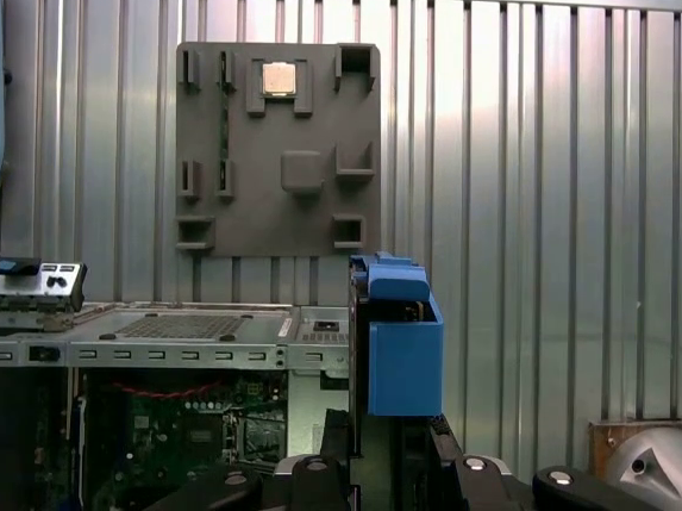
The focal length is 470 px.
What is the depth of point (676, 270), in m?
0.512
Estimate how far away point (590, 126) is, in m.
0.509
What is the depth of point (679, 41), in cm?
51.9
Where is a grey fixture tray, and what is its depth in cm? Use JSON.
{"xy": [277, 120], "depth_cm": 47.6}
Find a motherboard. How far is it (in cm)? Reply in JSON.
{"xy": [161, 427], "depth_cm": 45.8}
